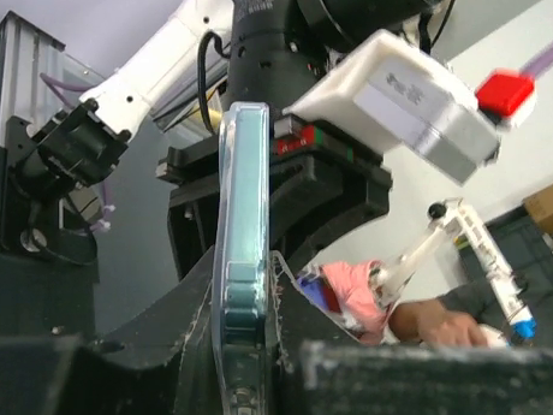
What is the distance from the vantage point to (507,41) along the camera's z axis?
245.8cm

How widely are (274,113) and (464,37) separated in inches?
111.32

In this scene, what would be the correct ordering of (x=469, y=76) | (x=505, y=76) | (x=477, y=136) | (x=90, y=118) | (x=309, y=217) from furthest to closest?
(x=469, y=76) → (x=90, y=118) → (x=309, y=217) → (x=505, y=76) → (x=477, y=136)

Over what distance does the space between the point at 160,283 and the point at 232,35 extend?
48.4 centimetres

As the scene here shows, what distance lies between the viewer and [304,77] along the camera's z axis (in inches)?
9.30

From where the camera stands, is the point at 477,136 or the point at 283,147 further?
the point at 283,147

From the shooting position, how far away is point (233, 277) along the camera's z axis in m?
0.095

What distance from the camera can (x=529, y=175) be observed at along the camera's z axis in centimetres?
220.9

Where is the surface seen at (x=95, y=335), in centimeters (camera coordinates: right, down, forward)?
(-20.7, 14.5, 53.3)

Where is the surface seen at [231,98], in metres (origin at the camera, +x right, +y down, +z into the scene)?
(-0.023, -0.055, 0.236)

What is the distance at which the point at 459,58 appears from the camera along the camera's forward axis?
2.570m

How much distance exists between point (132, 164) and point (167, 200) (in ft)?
0.268

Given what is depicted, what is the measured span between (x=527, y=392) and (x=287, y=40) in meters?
0.226

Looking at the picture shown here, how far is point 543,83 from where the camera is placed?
2301 mm

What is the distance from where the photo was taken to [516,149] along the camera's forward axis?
2.276 m

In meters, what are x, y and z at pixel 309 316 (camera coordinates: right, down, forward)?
(0.006, 0.021, 0.091)

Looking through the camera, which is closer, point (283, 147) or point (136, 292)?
point (283, 147)

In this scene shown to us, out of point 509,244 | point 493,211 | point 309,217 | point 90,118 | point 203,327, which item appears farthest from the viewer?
point 493,211

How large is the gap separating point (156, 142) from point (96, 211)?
0.253m

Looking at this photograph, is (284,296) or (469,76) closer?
(284,296)

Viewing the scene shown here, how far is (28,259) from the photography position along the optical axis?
20.08 inches

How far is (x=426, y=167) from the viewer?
2471mm

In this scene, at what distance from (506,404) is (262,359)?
0.222 ft
